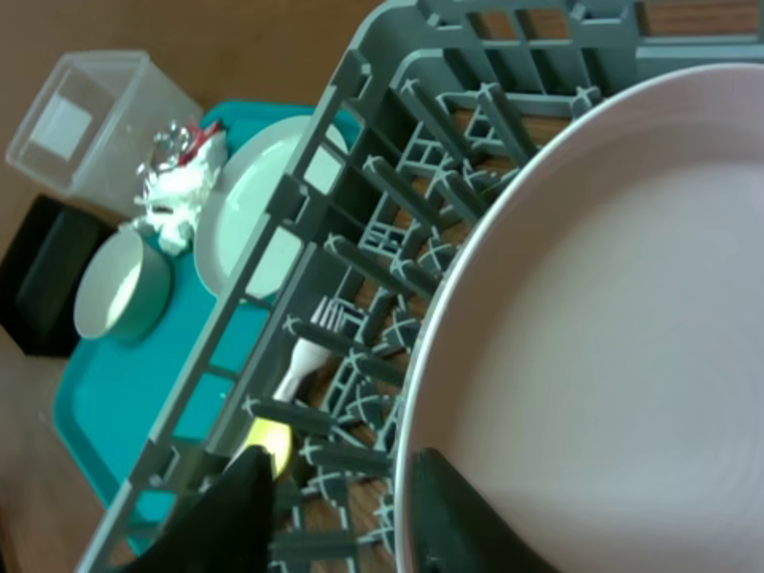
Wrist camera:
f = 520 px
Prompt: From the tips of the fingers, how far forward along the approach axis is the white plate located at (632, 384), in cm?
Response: 4.4

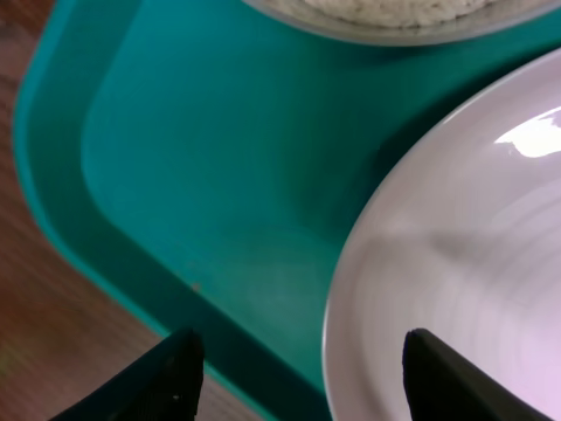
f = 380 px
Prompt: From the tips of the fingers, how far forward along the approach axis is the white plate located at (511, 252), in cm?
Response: 3.3

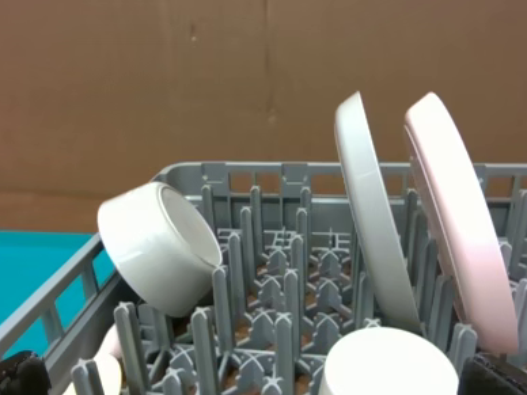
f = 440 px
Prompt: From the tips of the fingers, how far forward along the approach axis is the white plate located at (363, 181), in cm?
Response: 17.4

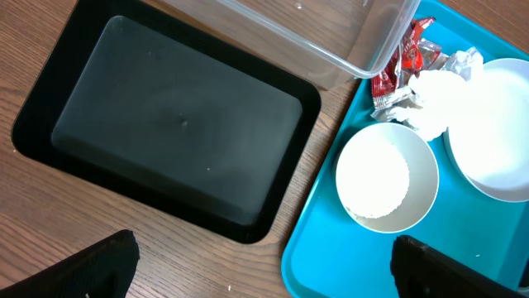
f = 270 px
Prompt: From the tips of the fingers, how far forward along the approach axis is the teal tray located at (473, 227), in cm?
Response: 20.3

